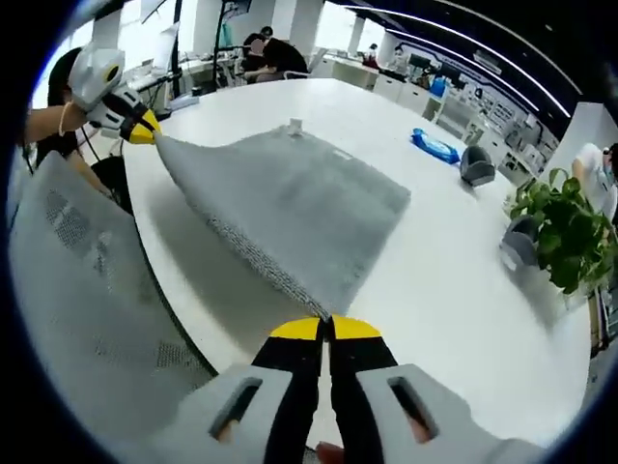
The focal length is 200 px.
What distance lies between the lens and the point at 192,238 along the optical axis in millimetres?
234

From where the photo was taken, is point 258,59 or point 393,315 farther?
point 258,59

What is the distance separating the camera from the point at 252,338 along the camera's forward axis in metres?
0.178

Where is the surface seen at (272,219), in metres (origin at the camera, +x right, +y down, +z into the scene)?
(-0.061, -0.009, 0.264)

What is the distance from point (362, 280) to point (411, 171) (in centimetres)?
32.4

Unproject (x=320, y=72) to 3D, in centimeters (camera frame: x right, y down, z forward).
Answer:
(1.4, -240.7, 255.3)

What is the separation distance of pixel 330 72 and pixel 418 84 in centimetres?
152.4

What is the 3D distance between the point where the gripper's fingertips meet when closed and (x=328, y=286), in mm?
96

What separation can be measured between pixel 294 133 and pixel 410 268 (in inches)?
14.20

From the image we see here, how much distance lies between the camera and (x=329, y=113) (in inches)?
22.85

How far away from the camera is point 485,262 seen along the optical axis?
302mm

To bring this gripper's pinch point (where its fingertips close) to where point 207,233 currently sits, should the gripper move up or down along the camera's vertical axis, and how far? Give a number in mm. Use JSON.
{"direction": "up", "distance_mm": 46}

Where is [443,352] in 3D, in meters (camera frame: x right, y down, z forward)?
(0.161, 0.163, 0.191)

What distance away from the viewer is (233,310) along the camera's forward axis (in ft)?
0.631

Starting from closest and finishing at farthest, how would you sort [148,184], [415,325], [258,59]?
[415,325] → [148,184] → [258,59]

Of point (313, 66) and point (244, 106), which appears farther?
point (313, 66)

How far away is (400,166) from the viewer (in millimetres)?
439

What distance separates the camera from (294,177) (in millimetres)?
328

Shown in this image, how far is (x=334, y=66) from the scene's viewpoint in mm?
2526

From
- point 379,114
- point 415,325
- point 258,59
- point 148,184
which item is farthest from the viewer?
point 258,59

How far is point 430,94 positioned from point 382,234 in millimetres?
3110

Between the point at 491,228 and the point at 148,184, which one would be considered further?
the point at 491,228

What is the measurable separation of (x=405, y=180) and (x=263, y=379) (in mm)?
435

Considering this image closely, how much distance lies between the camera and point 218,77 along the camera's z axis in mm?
1672

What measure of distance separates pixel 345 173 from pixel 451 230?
0.234 meters

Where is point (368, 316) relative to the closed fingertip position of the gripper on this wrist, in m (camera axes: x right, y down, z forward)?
(0.045, 0.048, 0.087)

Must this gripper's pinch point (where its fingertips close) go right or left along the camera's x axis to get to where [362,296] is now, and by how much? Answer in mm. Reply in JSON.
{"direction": "right", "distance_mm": 40}
